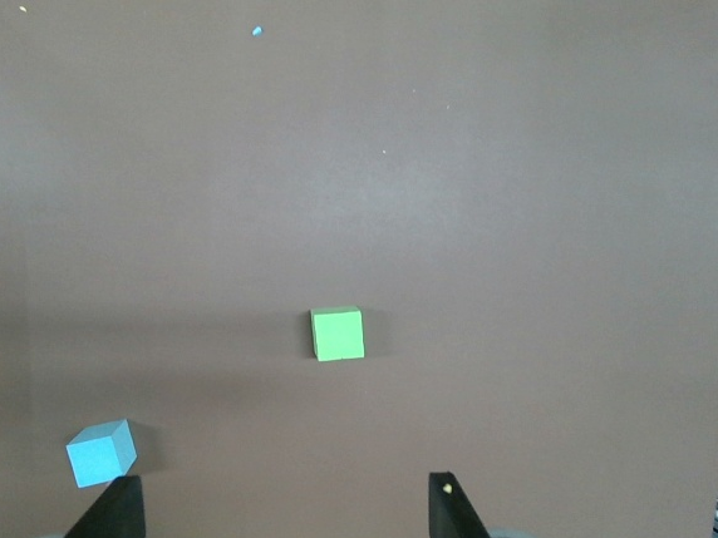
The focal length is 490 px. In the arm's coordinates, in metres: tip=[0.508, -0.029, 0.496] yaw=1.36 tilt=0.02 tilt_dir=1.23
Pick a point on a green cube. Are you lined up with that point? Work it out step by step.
Green cube: pixel (337, 326)
Going straight down, the gripper lands at: (299, 303)
Offset right in the picture ~ 0.047 m
Offset up in the picture ~ -0.023 m
Picture right, in the arm's axes = (cos(yaw), sin(yaw)) = (cos(1.36), sin(1.36)) = (0.209, 0.978)
Picture up, in the arm's axes = (-sin(yaw), cos(yaw)) = (-0.978, 0.209)
Move = offset right * picture right + offset up * picture up = 0.047 * (0.209, 0.978) + (-0.023) * (-0.978, 0.209) = (0.032, 0.041) m
Goal = tip + move = (0.508, -0.029) + (0.032, 0.041) = (0.540, 0.012) m
Distance to move = sqrt(0.032**2 + 0.041**2) = 0.052 m
Lined up (within 0.02 m)? 0.052 >= 0.02, so no
